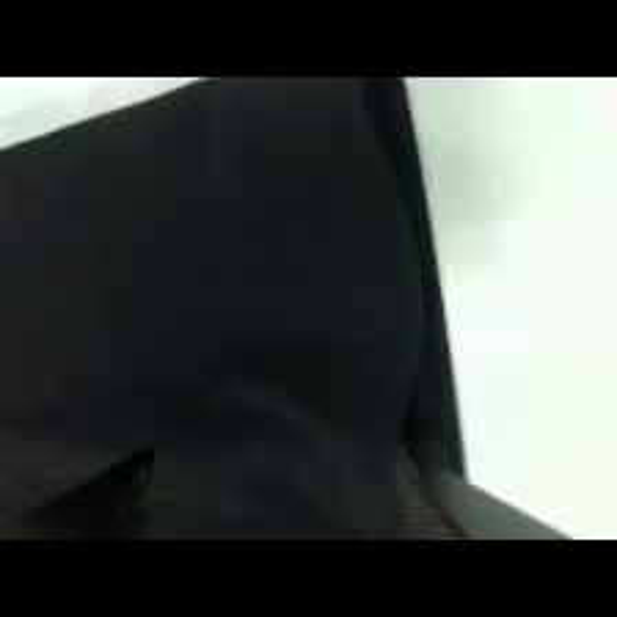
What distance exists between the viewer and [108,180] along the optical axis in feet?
0.804

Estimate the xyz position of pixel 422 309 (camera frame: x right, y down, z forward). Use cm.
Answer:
(5.1, -1.1, 20.6)

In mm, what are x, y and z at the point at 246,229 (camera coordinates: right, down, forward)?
(-8, -40, 224)

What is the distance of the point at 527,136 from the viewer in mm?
170

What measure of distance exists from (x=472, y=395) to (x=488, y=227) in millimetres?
58

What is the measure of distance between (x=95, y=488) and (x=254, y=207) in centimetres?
11.0

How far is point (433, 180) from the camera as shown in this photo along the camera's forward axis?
0.612 ft

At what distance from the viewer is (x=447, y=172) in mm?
184

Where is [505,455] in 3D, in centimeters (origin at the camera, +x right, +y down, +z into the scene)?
(8.1, 3.9, 21.7)

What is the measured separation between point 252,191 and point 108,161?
63 millimetres

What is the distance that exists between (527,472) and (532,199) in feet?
0.308

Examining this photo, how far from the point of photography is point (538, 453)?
211mm

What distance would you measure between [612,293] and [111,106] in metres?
0.178

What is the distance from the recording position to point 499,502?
15.1cm

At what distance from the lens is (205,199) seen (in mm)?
227

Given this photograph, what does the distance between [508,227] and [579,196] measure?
2.0 centimetres

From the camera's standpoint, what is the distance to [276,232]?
0.219 m

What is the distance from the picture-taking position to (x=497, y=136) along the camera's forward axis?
0.569 ft
